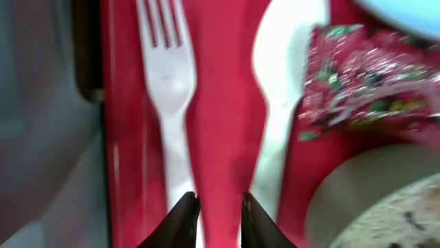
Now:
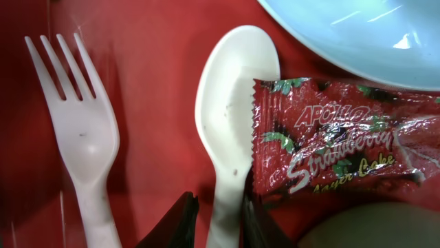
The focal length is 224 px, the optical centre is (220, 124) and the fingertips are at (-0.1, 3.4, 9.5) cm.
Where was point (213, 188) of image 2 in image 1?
[265, 118]
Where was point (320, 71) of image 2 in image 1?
[367, 22]
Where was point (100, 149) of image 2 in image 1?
[180, 89]
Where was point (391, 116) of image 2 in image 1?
[428, 67]
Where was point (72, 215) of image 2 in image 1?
[154, 143]
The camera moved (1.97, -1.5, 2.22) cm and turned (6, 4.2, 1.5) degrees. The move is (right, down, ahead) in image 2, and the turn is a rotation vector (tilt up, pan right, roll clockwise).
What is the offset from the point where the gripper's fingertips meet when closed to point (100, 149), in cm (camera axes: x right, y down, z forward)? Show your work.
Same point in image 1: (180, 89)
Lens distortion: small
Corrected for the turn = (180, 89) rotated by (-6, -4.2, -1.5) degrees = (163, 114)
Shift in x = 163 − 100 = 63 px
Pixels from centre = 163 − 220 = -57 px
Depth = (focal length × move right − pixels from centre × move ahead) ÷ shift = (224 × 1.97 − (-57) × 2.22) ÷ 63 = (441.28 − (-126.54)) ÷ 63 = 567.82 ÷ 63 = 9.0 cm
Right of the camera = (x − centre x) × depth ÷ focal length = (100 − 220) × 9.0 ÷ 224 = -4.8 cm
Down from the camera = (y − centre y) × depth ÷ focal length = (149 − 124) × 9.0 ÷ 224 = 1.0 cm
From the fingertips = (right, down, depth) − fingertips = (-4.8, 1.0, 9.0) − (-0.1, 3.4, 9.5) = (-4.7, -2.4, -0.5) cm
Between the fingers? no
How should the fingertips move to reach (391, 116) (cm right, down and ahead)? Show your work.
Same point in image 1: (428, 67)
Lens distortion: small
Corrected for the turn = (428, 67) rotated by (-6, -4.2, -1.5) degrees = (394, 89)
Shift in y = 89 − 116 = -27 px
Pixels from centre = 89 − 124 = -35 px
Depth = (focal length × move down − pixels from centre × move ahead) ÷ shift = (224 × (-1.5) − (-35) × 2.22) ÷ (-27) = (-336 − (-77.7)) ÷ (-27) = -258.3 ÷ (-27) = 9.6 cm
Right of the camera = (x − centre x) × depth ÷ focal length = (391 − 220) × 9.6 ÷ 224 = 7.3 cm
Down from the camera = (y − centre y) × depth ÷ focal length = (116 − 124) × 9.6 ÷ 224 = -0.3 cm
From the fingertips = (right, down, depth) − fingertips = (7.3, -0.3, 9.6) − (-0.1, 3.4, 9.5) = (7.4, -3.7, 0.1) cm
Between the fingers? no
